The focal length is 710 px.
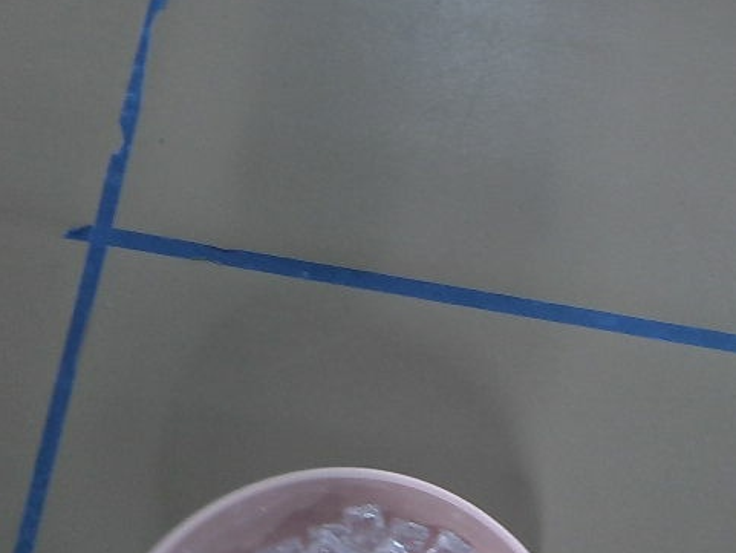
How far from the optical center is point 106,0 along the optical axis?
1.348 ft

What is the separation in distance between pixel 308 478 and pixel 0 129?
268mm

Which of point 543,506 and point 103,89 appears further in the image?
point 103,89

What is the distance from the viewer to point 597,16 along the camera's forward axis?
0.400 meters

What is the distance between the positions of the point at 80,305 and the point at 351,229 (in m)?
0.152

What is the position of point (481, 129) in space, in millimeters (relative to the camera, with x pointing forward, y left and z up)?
(397, -64, 84)

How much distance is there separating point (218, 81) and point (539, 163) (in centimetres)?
18.8

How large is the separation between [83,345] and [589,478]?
0.925 feet

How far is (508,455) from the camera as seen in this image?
0.382 metres

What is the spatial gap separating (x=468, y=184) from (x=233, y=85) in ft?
0.475

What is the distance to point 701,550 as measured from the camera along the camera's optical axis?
1.232ft

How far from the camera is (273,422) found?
15.24 inches

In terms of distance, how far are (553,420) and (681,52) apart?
0.225 m

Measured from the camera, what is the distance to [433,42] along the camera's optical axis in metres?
0.402

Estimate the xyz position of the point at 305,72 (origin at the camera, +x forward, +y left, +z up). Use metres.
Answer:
(0.402, 0.036, 0.116)

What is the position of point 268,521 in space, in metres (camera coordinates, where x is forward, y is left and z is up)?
(0.351, 0.048, -0.118)

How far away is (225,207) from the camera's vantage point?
1.303 ft

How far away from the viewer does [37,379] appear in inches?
15.46

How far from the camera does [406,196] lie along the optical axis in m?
0.395
